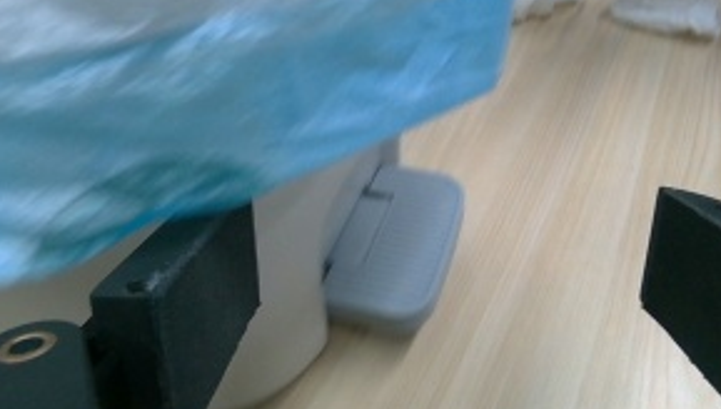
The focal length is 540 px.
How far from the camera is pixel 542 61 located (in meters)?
0.32

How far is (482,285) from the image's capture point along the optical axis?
216mm

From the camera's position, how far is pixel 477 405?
18.4 centimetres

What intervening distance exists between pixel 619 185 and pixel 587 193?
0.057 feet

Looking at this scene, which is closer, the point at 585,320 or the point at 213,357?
the point at 213,357

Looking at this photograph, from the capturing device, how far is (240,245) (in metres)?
0.09

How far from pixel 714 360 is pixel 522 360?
118mm

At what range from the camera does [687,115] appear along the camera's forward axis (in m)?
0.28

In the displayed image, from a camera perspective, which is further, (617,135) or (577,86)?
(577,86)

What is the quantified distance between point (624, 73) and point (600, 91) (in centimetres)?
2.6

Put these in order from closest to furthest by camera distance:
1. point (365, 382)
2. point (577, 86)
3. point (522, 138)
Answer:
point (365, 382) → point (522, 138) → point (577, 86)

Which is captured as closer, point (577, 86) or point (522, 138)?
point (522, 138)

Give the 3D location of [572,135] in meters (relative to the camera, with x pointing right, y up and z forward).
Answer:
(0.111, 0.036, 0.274)

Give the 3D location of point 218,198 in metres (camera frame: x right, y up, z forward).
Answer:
(-0.022, 0.001, 0.086)

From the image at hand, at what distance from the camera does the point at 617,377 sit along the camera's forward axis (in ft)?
0.61

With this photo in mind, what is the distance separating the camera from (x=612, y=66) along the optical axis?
1.031ft

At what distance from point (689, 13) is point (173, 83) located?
36.3 centimetres

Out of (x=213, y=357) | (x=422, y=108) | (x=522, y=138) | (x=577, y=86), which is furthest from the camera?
(x=577, y=86)

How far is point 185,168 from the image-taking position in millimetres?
95

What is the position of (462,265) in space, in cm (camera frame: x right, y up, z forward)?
(4.3, -2.5, 22.4)

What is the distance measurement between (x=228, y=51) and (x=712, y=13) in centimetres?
36.2

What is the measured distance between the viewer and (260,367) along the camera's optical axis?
169 mm

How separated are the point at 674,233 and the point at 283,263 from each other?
0.311 ft
